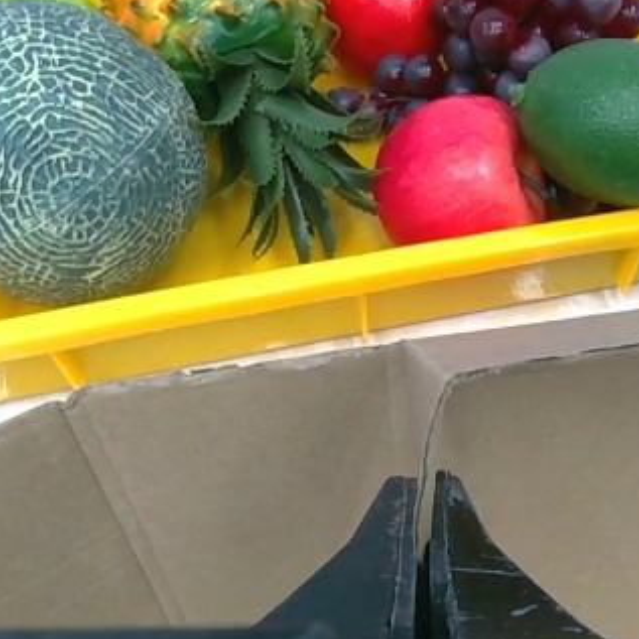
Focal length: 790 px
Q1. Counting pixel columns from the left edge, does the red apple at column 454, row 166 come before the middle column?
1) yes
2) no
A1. 2) no

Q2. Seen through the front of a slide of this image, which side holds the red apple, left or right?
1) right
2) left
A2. 1) right

